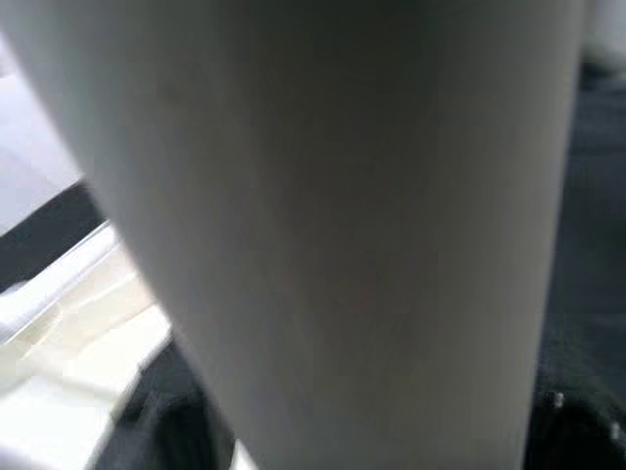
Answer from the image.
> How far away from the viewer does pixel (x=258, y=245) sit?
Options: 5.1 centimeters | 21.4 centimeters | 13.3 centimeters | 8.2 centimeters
5.1 centimeters
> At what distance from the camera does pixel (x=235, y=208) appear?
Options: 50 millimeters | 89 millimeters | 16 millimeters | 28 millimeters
50 millimeters
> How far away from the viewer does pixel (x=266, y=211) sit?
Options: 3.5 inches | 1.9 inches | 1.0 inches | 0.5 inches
1.9 inches
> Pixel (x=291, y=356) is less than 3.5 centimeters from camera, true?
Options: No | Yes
No
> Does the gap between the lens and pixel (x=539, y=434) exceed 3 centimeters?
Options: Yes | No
Yes
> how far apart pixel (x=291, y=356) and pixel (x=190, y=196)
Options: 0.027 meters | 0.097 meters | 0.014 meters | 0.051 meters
0.027 meters
